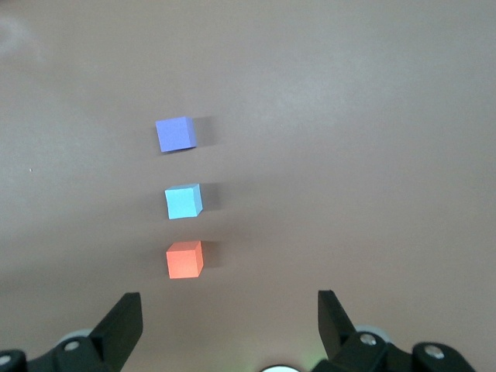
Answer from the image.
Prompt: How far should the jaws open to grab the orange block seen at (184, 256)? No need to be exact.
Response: about 8 cm

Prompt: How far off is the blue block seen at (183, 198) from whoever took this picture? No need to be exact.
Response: about 60 cm

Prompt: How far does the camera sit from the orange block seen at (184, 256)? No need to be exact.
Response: about 63 cm

